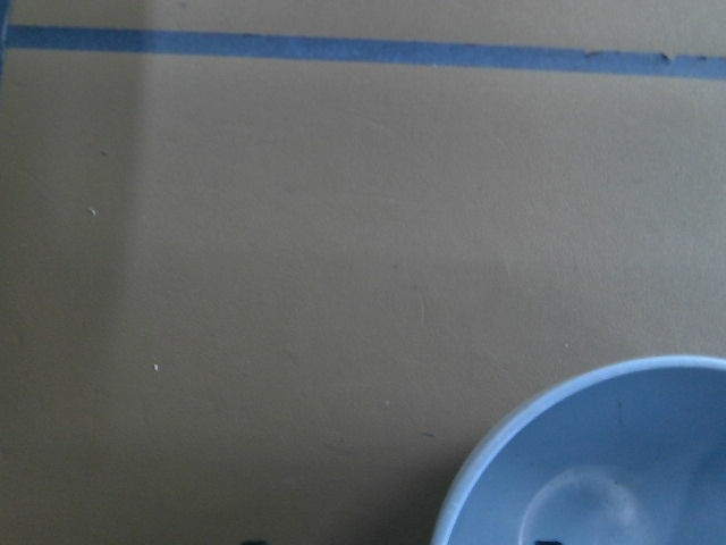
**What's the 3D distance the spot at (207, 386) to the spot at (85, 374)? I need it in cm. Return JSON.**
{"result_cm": 4.4}

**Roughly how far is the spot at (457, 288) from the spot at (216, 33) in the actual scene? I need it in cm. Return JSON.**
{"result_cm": 13.7}

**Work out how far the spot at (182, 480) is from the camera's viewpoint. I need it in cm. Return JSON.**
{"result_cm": 18.6}

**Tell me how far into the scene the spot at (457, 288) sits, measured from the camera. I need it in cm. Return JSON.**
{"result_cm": 19.4}

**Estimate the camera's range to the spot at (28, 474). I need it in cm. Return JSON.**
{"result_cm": 18.6}

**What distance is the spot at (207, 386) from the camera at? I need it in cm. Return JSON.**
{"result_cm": 19.0}

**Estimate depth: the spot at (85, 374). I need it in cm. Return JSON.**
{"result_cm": 19.1}

